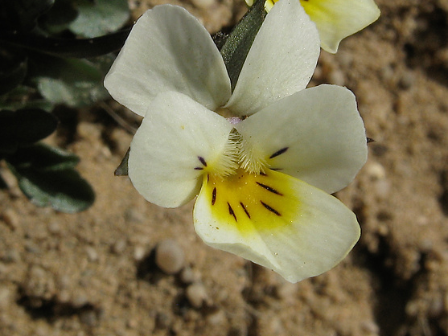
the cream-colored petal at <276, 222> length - 0.4 inches.
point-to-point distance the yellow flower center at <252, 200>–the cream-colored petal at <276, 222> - 0.1 inches.
